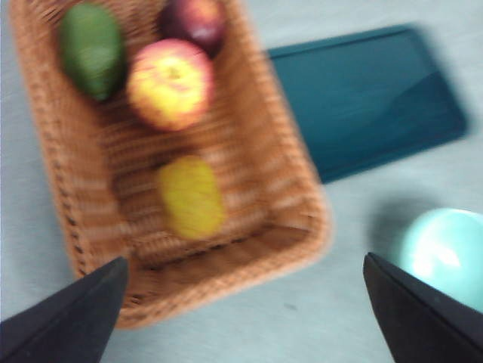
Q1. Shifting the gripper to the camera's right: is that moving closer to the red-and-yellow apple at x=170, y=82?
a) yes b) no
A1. b

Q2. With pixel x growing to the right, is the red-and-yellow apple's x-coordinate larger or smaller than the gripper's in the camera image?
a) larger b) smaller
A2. b

